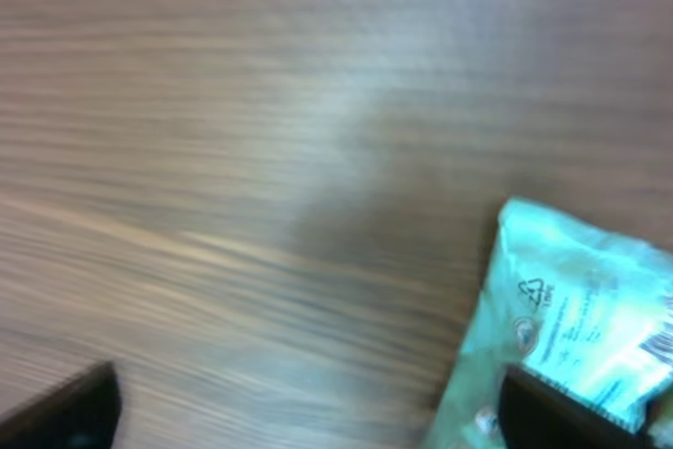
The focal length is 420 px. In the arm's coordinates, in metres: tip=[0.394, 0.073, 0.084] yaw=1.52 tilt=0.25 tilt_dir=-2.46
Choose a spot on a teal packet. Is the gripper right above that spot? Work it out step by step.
Teal packet: at (597, 312)
Going straight down, the gripper lands at: (343, 261)
Offset right in the picture ≈ 0.087 m
Offset up in the picture ≈ -0.003 m
Picture right, in the arm's axes = (cos(yaw), sin(yaw)) = (cos(1.52), sin(1.52)) = (0.051, 0.999)
Picture up, in the arm's axes = (-sin(yaw), cos(yaw)) = (-0.999, 0.051)
Move = offset right * picture right + offset up * picture up = 0.087 * (0.051, 0.999) + (-0.003) * (-0.999, 0.051) = (0.007, 0.087) m
Goal = tip + move = (0.394, 0.073) + (0.007, 0.087) = (0.401, 0.160) m
Distance to move = sqrt(0.007^2 + 0.087^2) = 0.087 m
Lined up (within 0.02 m)? 0.087 >= 0.02, so no
